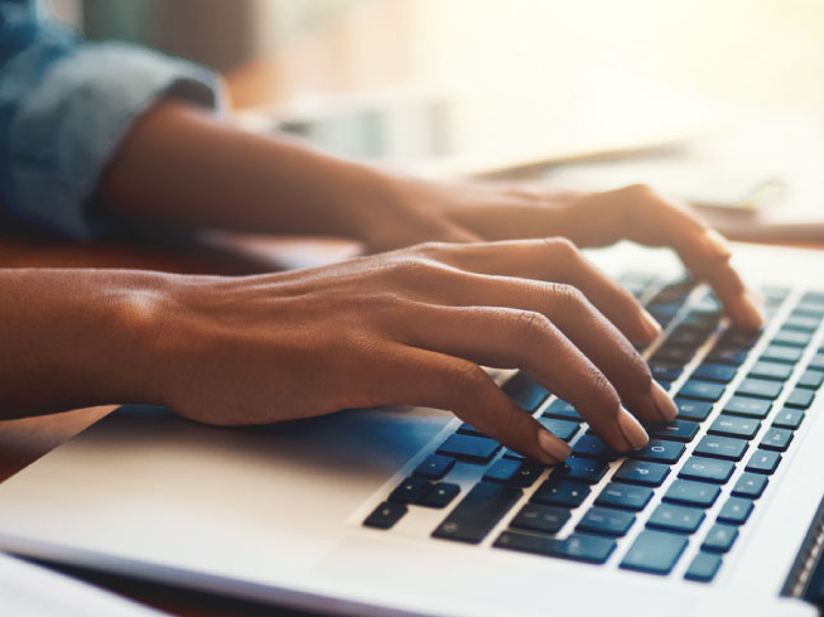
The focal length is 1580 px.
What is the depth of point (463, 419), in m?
0.476
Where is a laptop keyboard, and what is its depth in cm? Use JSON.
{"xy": [676, 459], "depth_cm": 46.9}
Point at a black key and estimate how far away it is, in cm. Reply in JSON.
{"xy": [559, 546], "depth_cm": 41.7}
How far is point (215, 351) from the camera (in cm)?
49.8
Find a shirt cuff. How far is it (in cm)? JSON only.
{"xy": [91, 128], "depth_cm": 74.2}
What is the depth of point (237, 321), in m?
0.510
